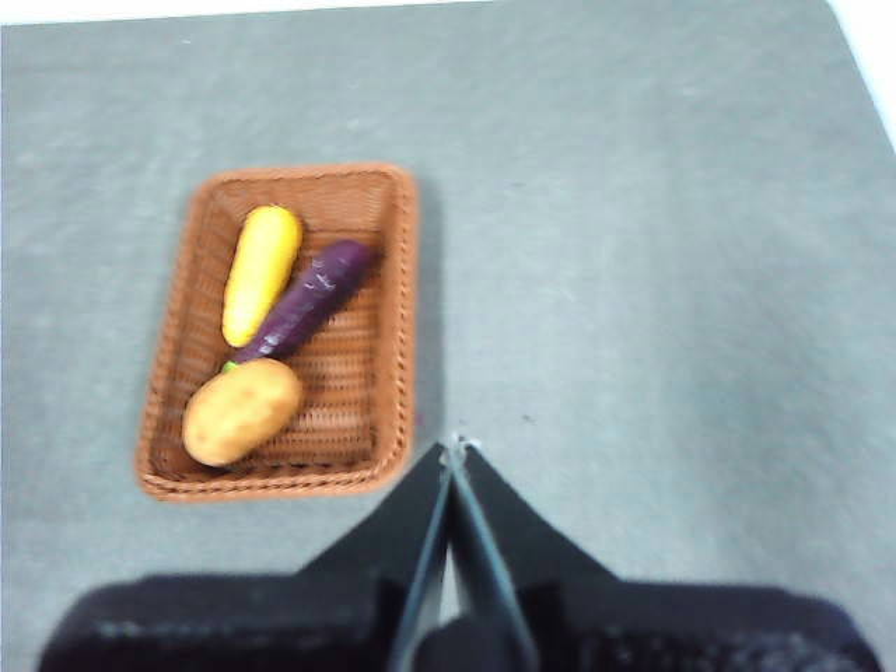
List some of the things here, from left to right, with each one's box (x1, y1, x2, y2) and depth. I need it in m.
brown wicker basket: [136, 164, 417, 501]; 0.500 m
brown potato: [182, 358, 305, 466]; 0.445 m
yellow corn cob: [223, 206, 302, 347]; 0.529 m
purple eggplant: [231, 239, 374, 364]; 0.515 m

